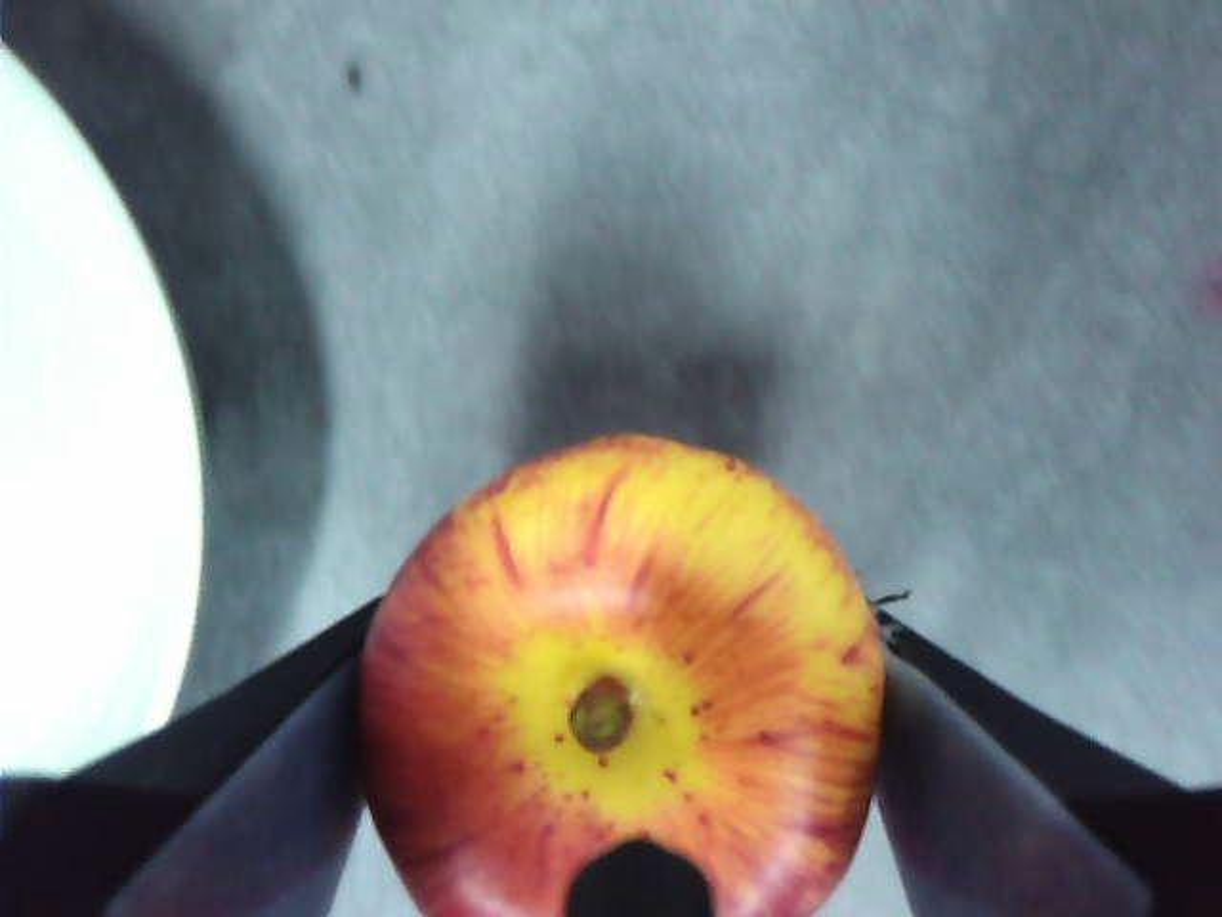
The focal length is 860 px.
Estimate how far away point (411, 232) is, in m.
0.160
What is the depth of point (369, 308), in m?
0.162
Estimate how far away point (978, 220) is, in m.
0.155
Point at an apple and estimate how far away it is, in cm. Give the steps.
Location: (625, 650)
Opposite edges: (361, 675), (883, 675)
Span in pixels = 883 - 361 = 522 px
True span: about 6.2 cm
Distance from the camera = focal length * true span / span in pixels = 860 * 6.2 / 522 = 10.2 cm
